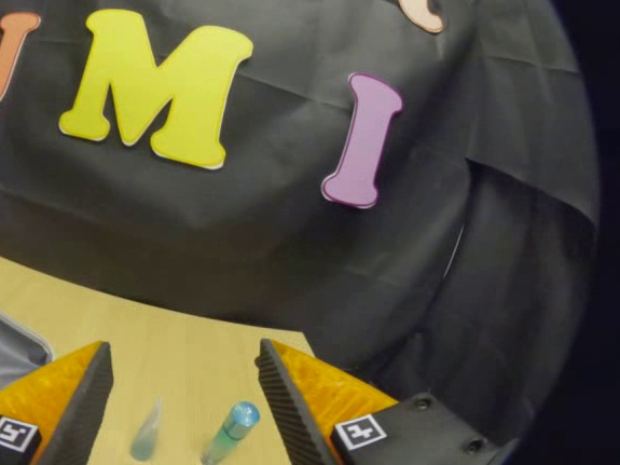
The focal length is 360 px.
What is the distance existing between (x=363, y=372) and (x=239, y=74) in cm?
94.4

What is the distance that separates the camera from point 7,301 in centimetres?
48.3

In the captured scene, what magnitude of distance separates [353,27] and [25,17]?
0.706m

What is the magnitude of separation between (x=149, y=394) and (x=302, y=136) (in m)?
0.597

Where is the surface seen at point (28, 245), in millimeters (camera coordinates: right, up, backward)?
(-596, -33, -587)

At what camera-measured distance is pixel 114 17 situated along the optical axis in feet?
1.668

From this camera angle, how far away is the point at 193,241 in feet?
2.299

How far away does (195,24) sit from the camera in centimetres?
56.2

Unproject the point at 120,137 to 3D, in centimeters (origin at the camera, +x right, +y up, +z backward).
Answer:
(-35.8, 21.8, -59.8)

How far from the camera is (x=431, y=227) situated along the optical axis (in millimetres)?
875

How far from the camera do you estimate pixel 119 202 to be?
62.7 cm

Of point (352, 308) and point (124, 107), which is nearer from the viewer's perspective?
point (124, 107)

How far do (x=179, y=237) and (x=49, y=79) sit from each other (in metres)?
0.478

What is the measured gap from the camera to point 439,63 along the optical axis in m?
0.735

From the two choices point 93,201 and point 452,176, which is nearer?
point 93,201

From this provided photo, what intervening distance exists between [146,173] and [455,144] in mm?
735

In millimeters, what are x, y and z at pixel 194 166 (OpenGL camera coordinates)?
(-220, 149, -657)

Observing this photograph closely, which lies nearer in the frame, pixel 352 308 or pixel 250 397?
pixel 250 397

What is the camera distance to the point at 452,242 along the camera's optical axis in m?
0.921

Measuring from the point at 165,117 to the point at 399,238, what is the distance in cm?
61.1

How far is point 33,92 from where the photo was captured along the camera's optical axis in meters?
0.499
